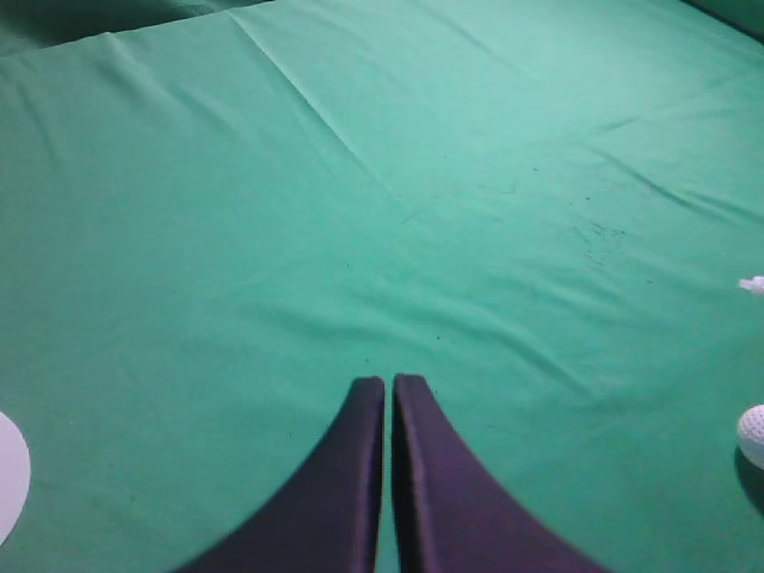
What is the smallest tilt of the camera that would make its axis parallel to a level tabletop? roughly 52 deg
